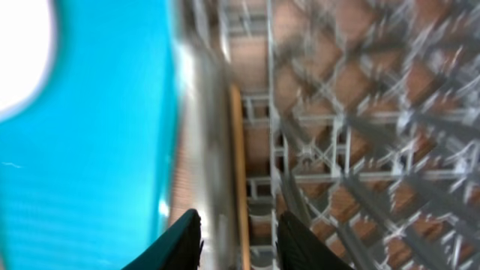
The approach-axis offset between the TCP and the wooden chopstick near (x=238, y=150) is 4 inches.
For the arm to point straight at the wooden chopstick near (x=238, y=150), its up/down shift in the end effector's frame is 1 inch down.
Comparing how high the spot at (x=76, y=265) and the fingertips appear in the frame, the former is lower.
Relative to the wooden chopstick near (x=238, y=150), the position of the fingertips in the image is lower.
